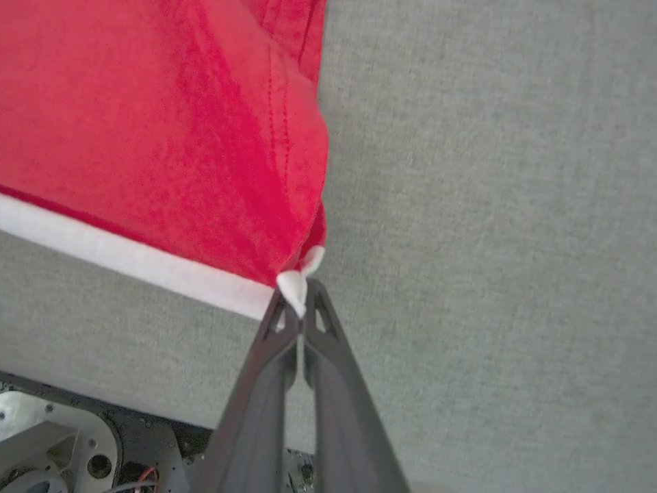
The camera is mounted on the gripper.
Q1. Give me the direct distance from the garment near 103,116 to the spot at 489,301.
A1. As the crow flies, the garment near 103,116 to the spot at 489,301 is 179 mm.

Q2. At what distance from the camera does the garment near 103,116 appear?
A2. From the viewpoint of this photo, the garment near 103,116 is 131 mm away.

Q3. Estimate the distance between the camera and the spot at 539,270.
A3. The image puts the spot at 539,270 at a depth of 149 mm.

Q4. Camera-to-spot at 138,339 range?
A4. The range from the camera to the spot at 138,339 is 148 mm.

